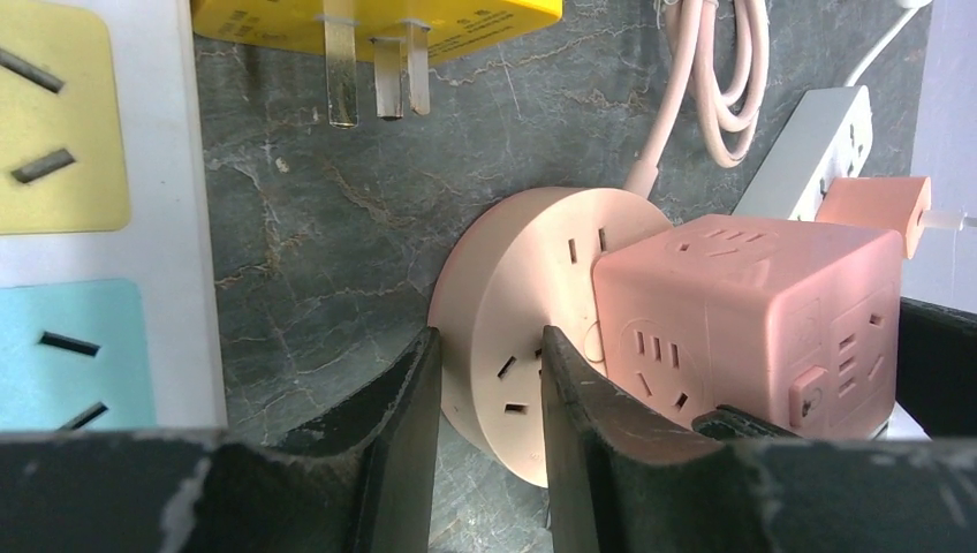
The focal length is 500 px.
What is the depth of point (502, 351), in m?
0.144
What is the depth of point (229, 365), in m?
0.123
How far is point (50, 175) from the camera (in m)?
0.075
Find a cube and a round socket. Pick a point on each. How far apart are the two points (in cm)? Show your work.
Cube: pixel (750, 312), depth ~ 11.6 cm
Round socket: pixel (519, 289), depth ~ 14.4 cm
Difference across the image ~ 5.3 cm
Depth difference = 14.4 - 11.6 = 2.8 cm
Distance = sqrt(difference across the image**2 + depth difference**2) = sqrt(5.3**2 + 2.8**2) = 6.0 cm
